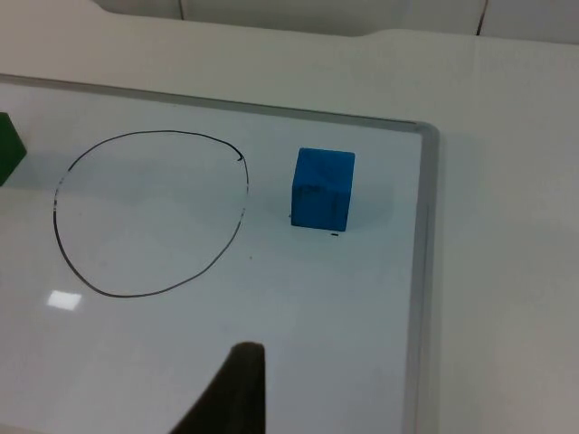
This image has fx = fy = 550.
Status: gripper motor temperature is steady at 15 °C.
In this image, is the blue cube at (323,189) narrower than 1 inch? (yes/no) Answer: no
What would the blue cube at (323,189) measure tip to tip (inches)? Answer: 2.7 inches
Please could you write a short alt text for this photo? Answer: A blue cube sits on a grey-framed white board beside a hand-drawn black loop.
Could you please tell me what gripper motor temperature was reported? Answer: The reported gripper motor temperature is 15 °C.
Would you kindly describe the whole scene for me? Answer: A white board with a grey frame lies on a pale surface, with a hand-drawn black loop on its left side and a blue cube to the right of the loop. Part of a green object shows at the left edge, and a dark shape, probably part of the gripper, reaches in from the bottom.
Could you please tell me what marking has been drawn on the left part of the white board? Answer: A rough, rounded loop has been drawn there in a thin black line.
